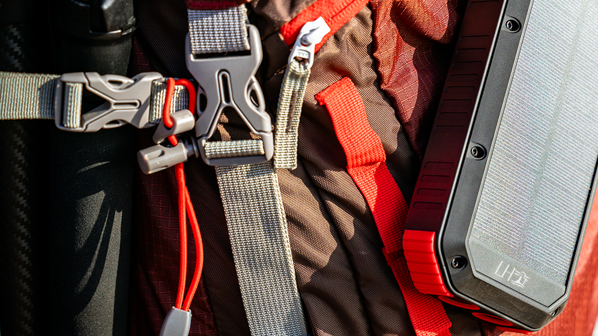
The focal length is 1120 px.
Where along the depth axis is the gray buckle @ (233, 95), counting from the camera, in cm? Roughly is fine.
Roughly 44 centimeters.

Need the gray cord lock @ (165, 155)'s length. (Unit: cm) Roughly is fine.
I'd say 2 centimeters.

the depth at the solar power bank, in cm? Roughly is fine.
It's roughly 48 centimeters from the lens.

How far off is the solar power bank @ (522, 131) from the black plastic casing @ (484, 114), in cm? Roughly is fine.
The distance is about 2 centimeters.

